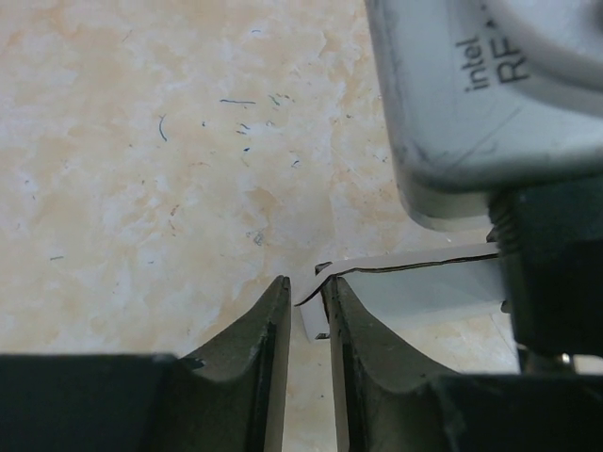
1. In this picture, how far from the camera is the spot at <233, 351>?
about 7.7 centimetres
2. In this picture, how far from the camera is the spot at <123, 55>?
about 29.3 centimetres
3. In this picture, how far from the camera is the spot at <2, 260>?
about 23.9 centimetres
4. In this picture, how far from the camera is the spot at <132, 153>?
about 26.7 centimetres
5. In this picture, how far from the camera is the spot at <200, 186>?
about 26.3 centimetres
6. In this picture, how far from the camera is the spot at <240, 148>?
about 27.4 centimetres
